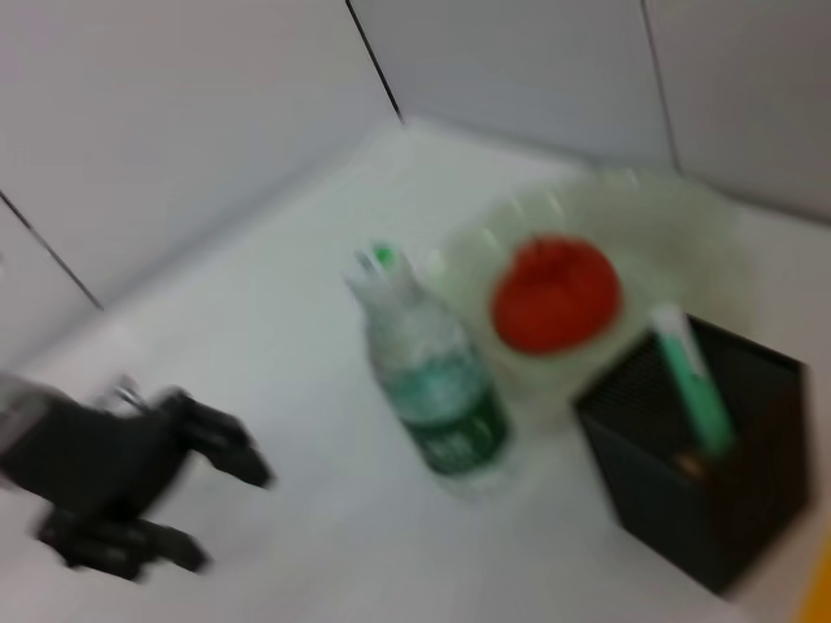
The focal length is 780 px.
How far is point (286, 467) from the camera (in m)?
0.58
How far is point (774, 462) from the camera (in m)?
0.35
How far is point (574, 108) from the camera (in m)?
0.68
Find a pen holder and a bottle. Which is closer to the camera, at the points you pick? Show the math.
Pen holder: at (705, 513), depth ≈ 33.6 cm
Bottle: at (429, 366), depth ≈ 41.1 cm
Comparison: 33.6 < 41.1
Closer: pen holder
